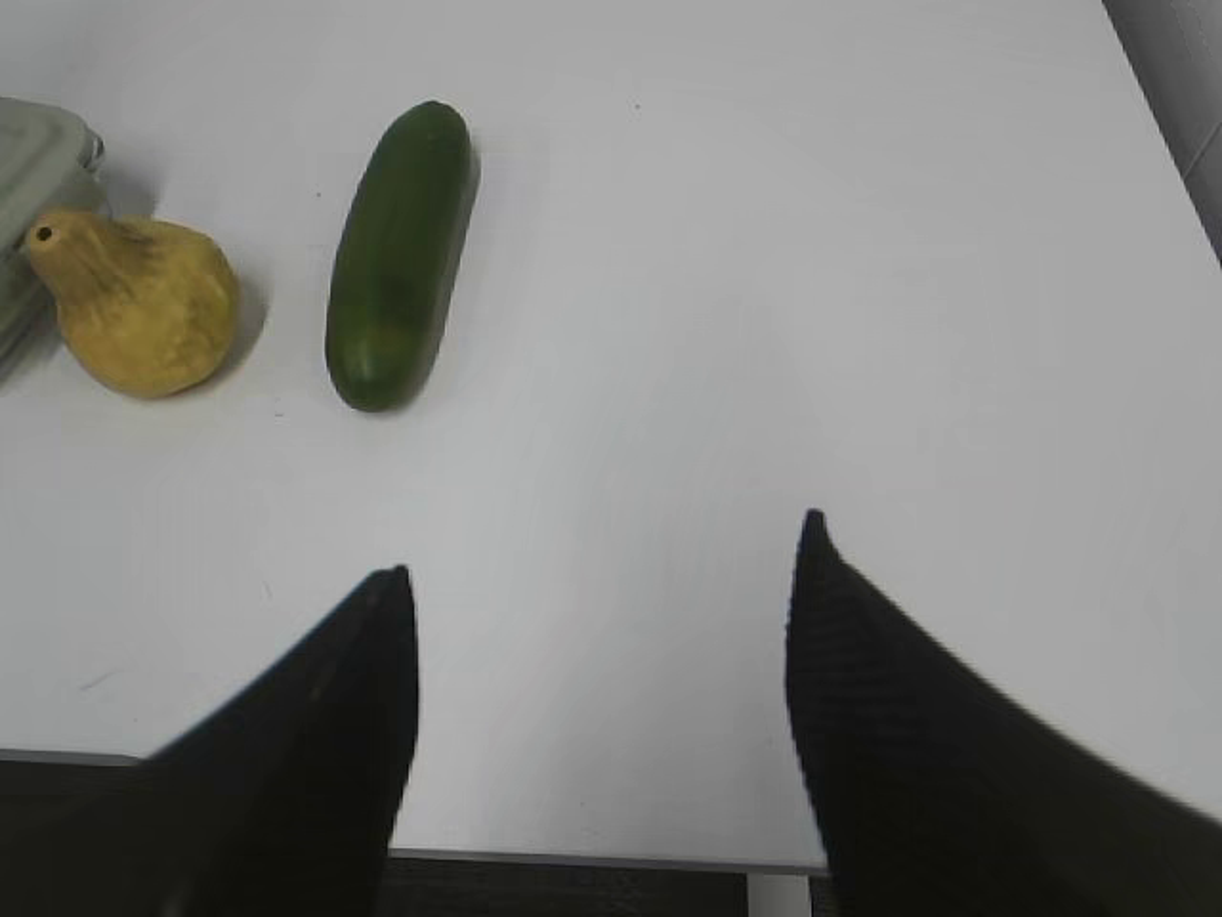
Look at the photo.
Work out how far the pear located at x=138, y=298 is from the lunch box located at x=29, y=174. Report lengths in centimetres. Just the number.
8.9
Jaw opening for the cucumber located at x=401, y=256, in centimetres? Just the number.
5.5
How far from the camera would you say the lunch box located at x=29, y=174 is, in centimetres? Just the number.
39.4
